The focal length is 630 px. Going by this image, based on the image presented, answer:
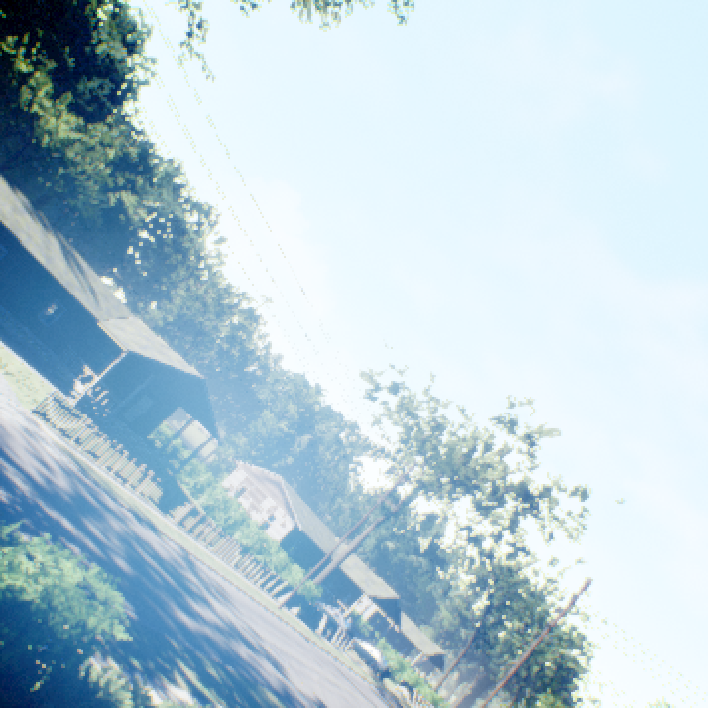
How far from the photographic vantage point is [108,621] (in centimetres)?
726

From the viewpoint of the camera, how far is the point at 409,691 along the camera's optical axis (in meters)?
60.5

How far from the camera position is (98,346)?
134 feet

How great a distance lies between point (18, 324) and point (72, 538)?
26567mm

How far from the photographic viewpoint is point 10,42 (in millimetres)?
67604

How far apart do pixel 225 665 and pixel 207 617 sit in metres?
3.54

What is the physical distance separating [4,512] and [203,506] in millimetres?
39288

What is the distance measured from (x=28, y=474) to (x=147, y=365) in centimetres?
2256

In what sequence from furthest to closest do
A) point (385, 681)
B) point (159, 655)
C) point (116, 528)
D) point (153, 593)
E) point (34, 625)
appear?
point (385, 681) → point (116, 528) → point (153, 593) → point (159, 655) → point (34, 625)

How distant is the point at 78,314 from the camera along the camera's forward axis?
3919 cm

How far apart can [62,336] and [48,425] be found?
17175 mm

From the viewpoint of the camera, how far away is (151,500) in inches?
1132

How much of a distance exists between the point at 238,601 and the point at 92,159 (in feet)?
170

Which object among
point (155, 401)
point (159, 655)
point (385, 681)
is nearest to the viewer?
point (159, 655)

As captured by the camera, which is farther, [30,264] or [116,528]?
[30,264]

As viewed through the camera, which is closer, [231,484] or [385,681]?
[385,681]

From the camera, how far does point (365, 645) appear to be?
56.2 m

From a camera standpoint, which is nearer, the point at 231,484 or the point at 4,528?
the point at 4,528

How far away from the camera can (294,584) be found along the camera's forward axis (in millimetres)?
41977

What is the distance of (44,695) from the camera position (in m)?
7.20

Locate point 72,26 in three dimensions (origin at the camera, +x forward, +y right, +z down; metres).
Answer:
(79.86, -35.59, -40.49)

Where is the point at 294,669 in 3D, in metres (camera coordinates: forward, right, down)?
(24.91, -2.51, 12.98)

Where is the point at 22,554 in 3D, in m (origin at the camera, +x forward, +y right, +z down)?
(6.61, -3.69, 2.24)
